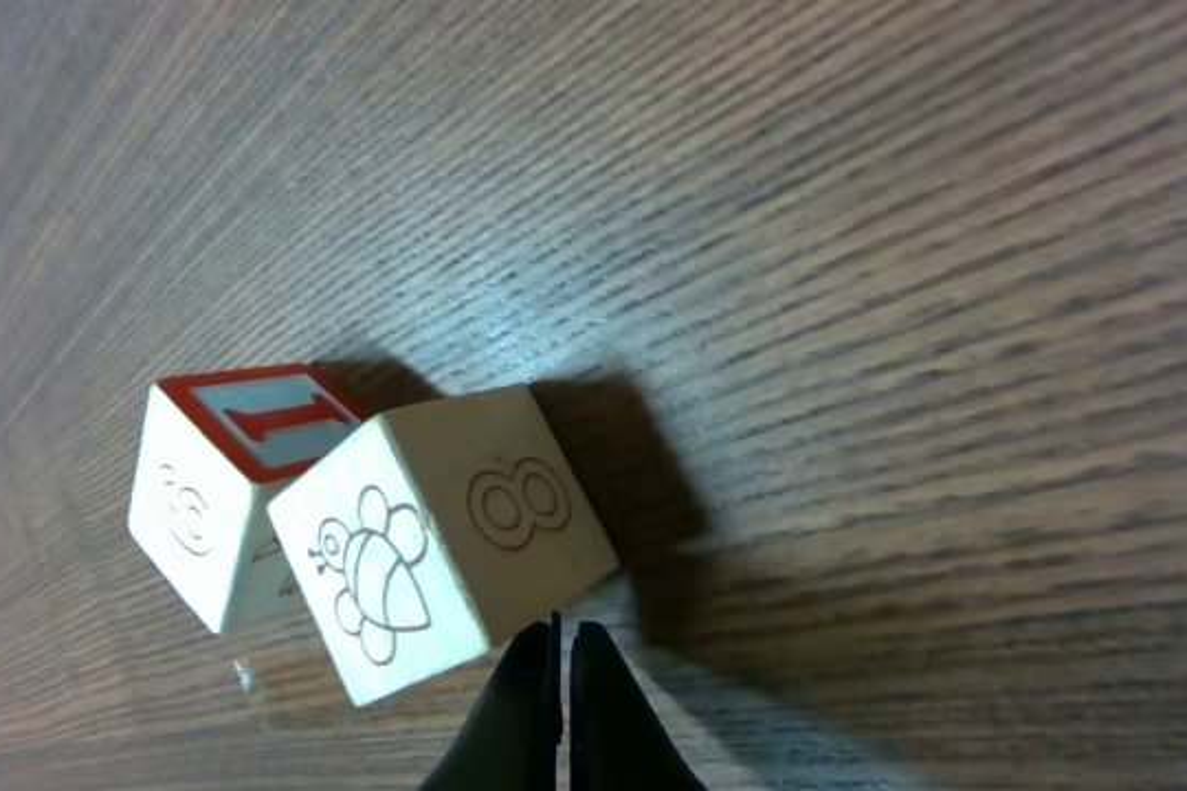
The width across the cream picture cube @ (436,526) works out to 0.040 m.
